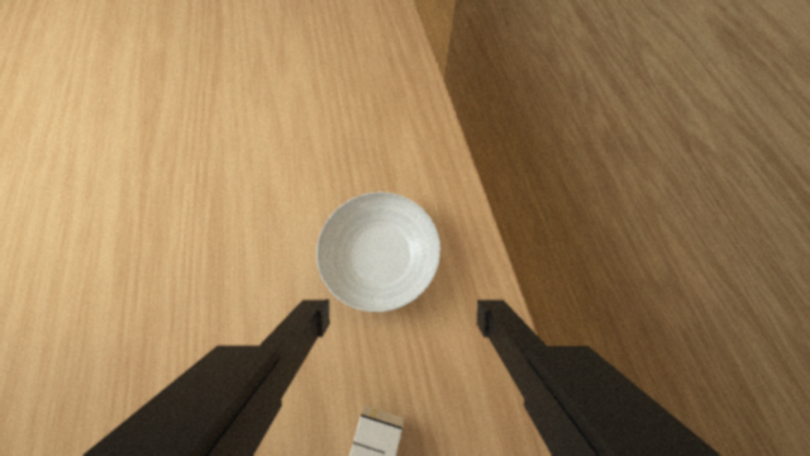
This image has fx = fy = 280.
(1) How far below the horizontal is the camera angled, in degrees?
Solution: 70°
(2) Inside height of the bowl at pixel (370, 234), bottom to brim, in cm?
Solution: 2.3 centimetres
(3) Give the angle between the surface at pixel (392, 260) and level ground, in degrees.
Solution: 0°
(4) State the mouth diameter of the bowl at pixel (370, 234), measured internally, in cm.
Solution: 10.4 centimetres
